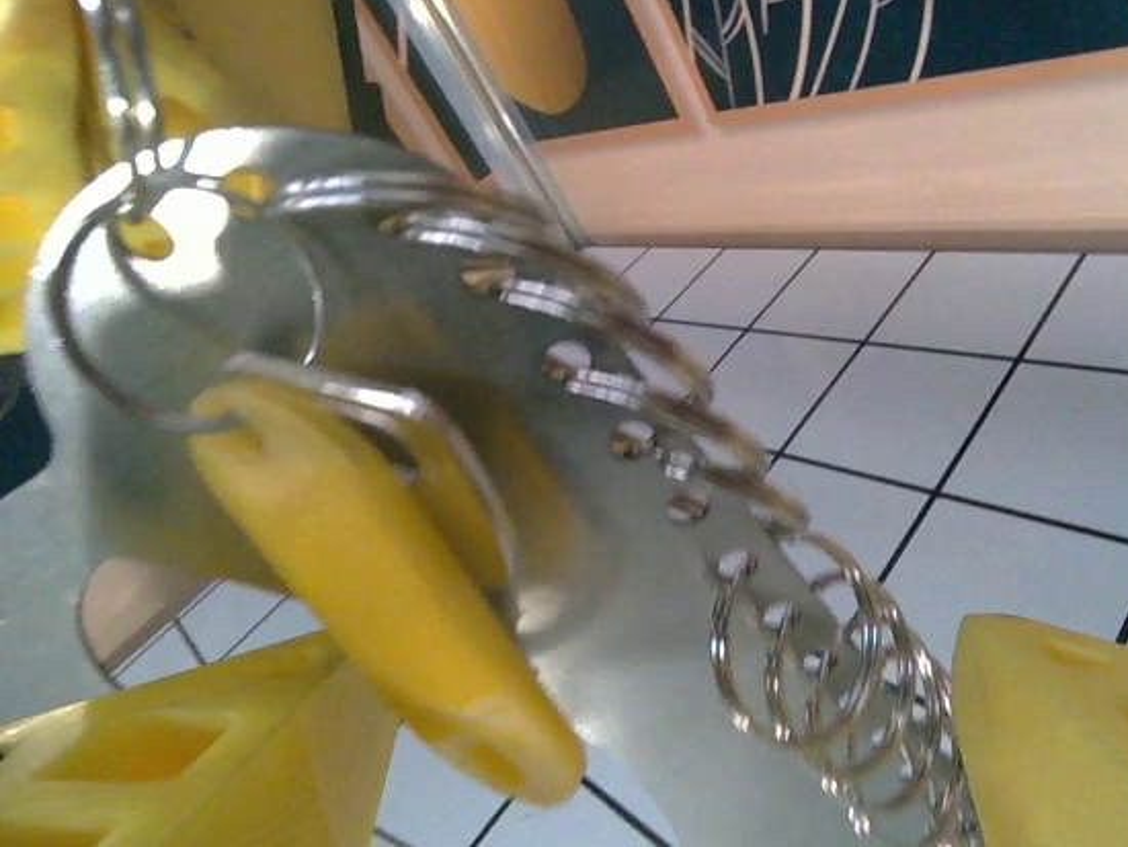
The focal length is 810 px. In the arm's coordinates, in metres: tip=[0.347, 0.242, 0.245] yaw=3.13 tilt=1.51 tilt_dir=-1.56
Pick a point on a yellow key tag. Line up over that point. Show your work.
Yellow key tag: pixel (316, 497)
Where the gripper would land: below the picture
Offset right in the picture: about -0.017 m
Offset up in the picture: about -0.006 m (as if seen from straight overhead; perspective puts the point's pixel above the landing spot)
Picture right, in the arm's axes = (cos(yaw), sin(yaw)) = (cos(3.13), sin(3.13)) = (-1.000, 0.012)
Picture up, in the arm's axes = (-sin(yaw), cos(yaw)) = (-0.012, -1.000)
Move = offset right * picture right + offset up * picture up = -0.017 * (-1.000, 0.012) + (-0.006) * (-0.012, -1.000) = (0.017, 0.006) m
Target = tip + move = (0.347, 0.242) + (0.017, 0.006) = (0.364, 0.248) m
Length of the move = sqrt(0.017^2 + 0.006^2) = 0.018 m
Lined up already (within 0.02 m)? 0.018 < 0.02, so yes
